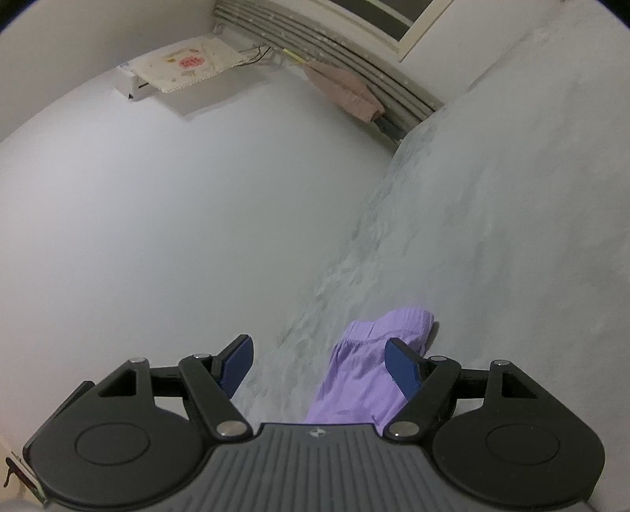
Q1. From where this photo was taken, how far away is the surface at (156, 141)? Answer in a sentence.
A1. The distance from the camera to the surface at (156, 141) is 144.5 centimetres.

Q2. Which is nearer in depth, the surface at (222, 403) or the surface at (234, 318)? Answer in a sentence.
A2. Between the surface at (222, 403) and the surface at (234, 318), the one that comes first in depth is the surface at (222, 403).

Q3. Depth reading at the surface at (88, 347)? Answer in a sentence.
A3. From where the picture was taken, the surface at (88, 347) is about 97.5 centimetres away.

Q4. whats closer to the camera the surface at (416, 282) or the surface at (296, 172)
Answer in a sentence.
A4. Looking at the surface at (416, 282) and the surface at (296, 172), the camera sits closer to the surface at (416, 282).

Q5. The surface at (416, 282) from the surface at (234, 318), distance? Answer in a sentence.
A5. From the surface at (416, 282) to the surface at (234, 318) it is 116.8 centimetres.

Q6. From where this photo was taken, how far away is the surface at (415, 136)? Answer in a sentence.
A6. The range from the camera to the surface at (415, 136) is 110.3 centimetres.

